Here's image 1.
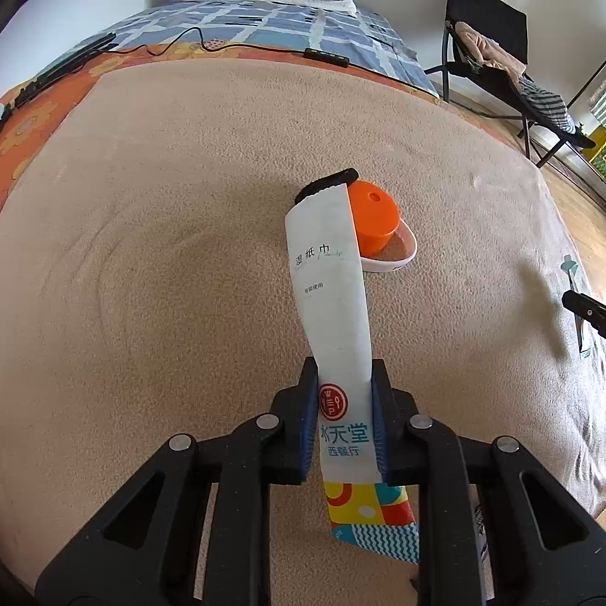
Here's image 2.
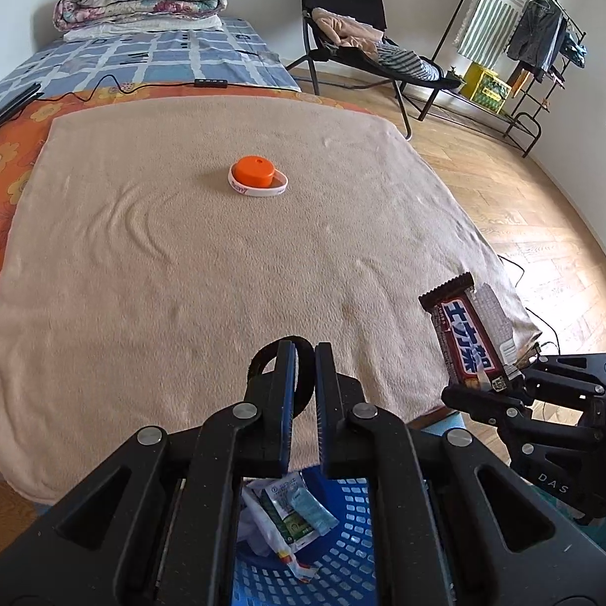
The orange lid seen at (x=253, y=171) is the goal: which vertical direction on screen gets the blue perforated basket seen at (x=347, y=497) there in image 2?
up
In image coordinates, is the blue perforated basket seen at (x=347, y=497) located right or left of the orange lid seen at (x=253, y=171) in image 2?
right
